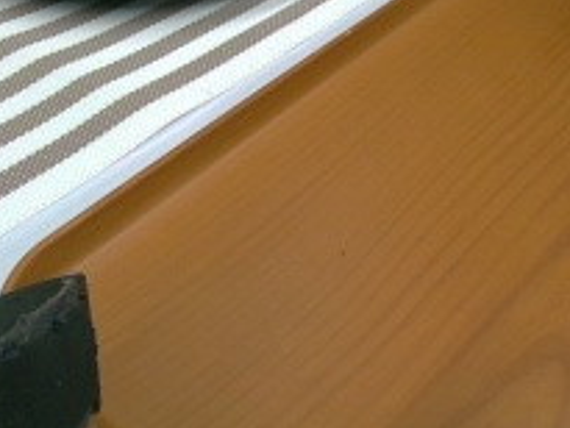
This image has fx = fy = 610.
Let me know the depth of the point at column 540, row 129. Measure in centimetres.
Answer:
24.9 centimetres
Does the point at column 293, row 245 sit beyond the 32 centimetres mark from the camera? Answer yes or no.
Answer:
no
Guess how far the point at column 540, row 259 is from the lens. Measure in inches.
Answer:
8.0 inches
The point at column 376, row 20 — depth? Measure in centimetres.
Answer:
28.5 centimetres
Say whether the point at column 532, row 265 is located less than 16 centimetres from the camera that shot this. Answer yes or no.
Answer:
no
